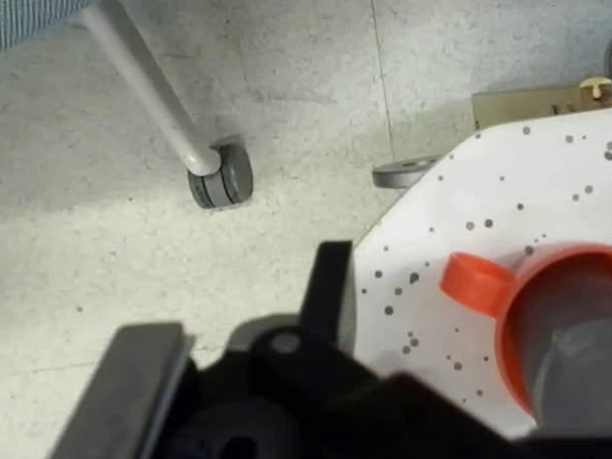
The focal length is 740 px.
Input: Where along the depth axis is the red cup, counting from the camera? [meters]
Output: 0.219
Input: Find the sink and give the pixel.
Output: not in view
